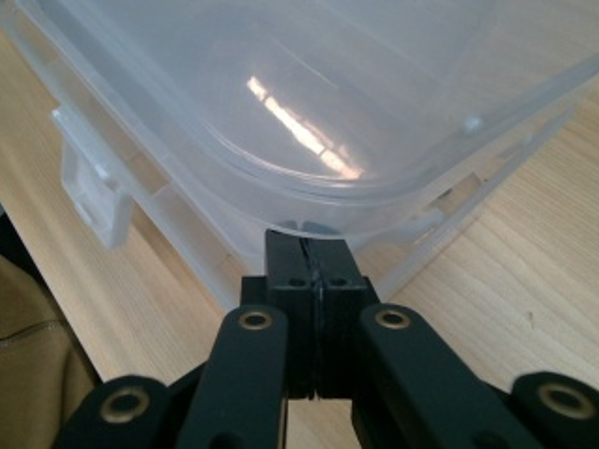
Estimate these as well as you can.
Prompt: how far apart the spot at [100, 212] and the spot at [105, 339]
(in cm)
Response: 8.5

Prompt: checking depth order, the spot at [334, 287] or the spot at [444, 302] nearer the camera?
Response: spot at [334, 287]

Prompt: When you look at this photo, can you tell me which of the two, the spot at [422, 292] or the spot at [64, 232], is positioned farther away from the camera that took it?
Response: spot at [64, 232]

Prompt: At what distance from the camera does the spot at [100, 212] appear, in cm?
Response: 23.8

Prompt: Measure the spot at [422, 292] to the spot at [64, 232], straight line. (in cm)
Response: 25.7

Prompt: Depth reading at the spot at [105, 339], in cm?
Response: 25.6

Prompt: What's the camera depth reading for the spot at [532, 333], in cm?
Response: 24.0

